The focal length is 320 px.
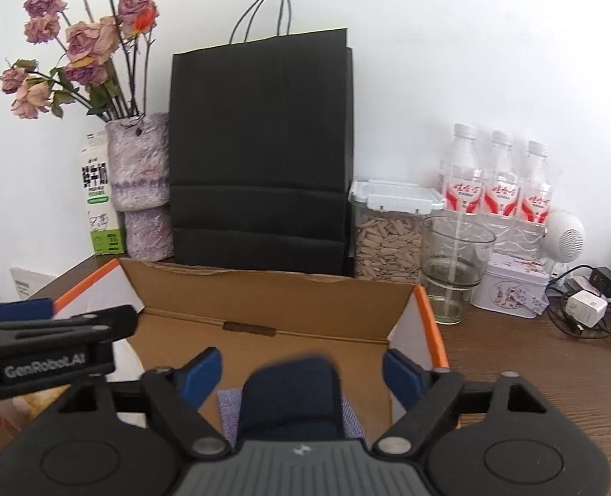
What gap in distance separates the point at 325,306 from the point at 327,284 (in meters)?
0.024

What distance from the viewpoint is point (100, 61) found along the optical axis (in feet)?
0.992

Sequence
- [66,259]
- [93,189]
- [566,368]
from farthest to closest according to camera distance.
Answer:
[66,259] > [93,189] > [566,368]

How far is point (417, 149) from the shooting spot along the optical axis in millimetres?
441

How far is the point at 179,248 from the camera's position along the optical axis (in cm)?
45.8

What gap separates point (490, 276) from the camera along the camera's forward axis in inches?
13.68

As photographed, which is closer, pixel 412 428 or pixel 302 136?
pixel 412 428

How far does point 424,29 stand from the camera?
14.48 inches

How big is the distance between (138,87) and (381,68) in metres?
0.387

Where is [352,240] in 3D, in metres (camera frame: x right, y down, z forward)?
(0.063, -0.010, 0.417)

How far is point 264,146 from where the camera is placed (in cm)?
38.0

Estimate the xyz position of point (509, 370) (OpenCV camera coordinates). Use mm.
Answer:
(209, 119, 256)

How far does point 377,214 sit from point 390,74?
0.224 meters

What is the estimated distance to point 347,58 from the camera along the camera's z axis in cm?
31.0

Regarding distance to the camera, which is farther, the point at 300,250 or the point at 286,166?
the point at 300,250

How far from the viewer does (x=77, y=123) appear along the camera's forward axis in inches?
21.52

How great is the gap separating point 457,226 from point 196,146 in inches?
13.92

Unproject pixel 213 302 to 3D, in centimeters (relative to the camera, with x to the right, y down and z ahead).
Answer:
(-9.7, 5.6, 32.1)

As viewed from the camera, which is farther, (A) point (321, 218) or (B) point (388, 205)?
(A) point (321, 218)

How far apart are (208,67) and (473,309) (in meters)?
0.476

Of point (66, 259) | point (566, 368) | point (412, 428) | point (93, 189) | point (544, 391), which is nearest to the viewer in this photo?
point (412, 428)

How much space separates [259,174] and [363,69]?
22.7cm

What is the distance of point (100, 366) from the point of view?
10.7cm
